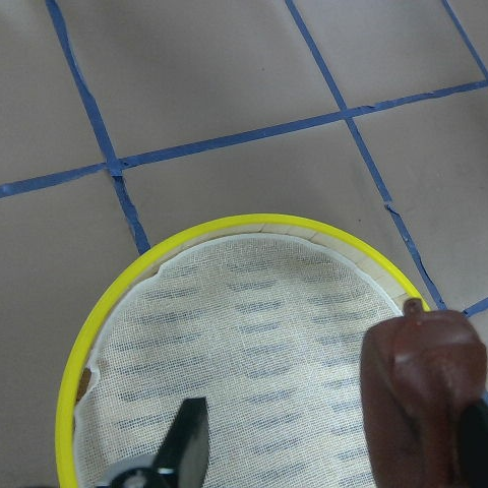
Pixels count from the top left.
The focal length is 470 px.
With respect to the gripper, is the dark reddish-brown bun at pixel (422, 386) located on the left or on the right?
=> right
